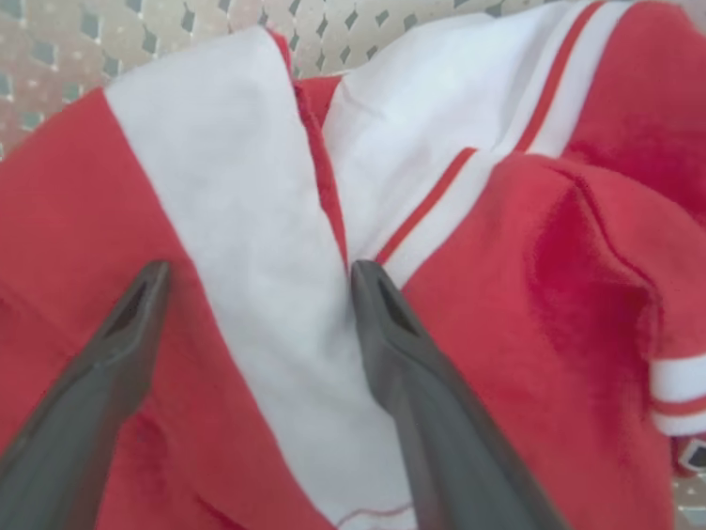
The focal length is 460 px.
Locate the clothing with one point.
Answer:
(238,212)

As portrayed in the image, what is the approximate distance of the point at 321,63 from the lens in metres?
0.177

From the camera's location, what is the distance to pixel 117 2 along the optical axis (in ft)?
0.341

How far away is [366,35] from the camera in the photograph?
17.4 cm

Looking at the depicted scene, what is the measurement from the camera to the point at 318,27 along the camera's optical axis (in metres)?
0.163

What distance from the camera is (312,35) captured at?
6.47 inches

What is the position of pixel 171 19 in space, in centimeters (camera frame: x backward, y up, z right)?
(-12.1, 7.1, -5.1)

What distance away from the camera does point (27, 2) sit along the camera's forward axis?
0.281 feet

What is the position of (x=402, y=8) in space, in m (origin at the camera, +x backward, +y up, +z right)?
(-0.168, 0.093, 0.018)

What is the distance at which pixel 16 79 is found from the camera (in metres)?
0.097

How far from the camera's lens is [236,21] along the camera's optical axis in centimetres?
13.9
